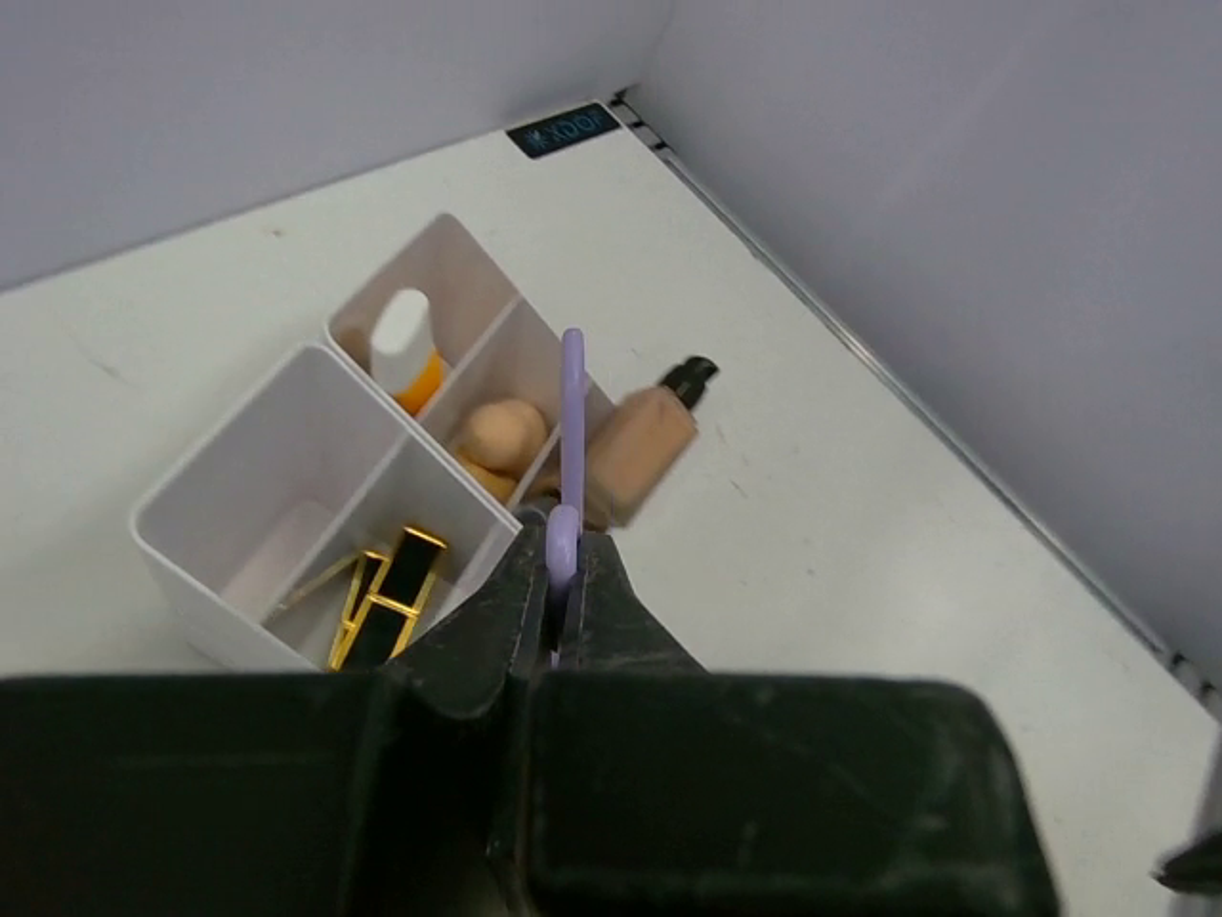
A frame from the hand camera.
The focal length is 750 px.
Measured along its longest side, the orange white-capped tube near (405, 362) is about 4.9cm.
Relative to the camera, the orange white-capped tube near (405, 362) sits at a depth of 28.9cm.
